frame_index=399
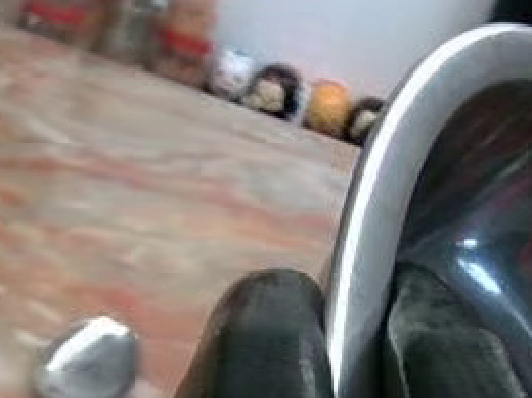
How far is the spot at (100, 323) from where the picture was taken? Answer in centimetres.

Looks like 36.2 cm.

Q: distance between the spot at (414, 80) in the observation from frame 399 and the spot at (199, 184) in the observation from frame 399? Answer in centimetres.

Around 55.6 cm.

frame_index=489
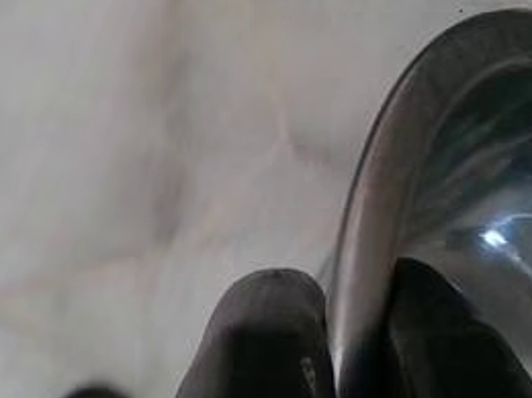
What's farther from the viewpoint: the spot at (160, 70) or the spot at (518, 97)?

That would be the spot at (160, 70).

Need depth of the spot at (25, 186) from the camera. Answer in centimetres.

The camera is 66.7 cm from the spot at (25, 186).

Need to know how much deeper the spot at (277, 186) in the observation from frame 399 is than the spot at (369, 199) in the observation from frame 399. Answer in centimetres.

About 62.2 cm.

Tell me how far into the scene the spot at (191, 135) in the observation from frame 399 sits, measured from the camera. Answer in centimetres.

78.6 cm, roughly.

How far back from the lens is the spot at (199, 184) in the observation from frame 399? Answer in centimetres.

Roughly 66.0 cm.

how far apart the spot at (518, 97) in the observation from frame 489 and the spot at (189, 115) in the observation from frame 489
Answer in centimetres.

Estimated: 58.1 cm.

